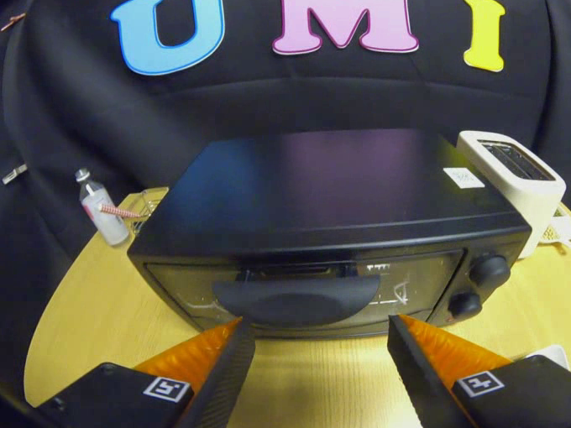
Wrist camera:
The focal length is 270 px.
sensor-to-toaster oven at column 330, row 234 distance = 17.2 centimetres.
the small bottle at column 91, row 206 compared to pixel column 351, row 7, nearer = The small bottle at column 91, row 206.
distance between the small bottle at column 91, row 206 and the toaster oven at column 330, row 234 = 45.0 centimetres.
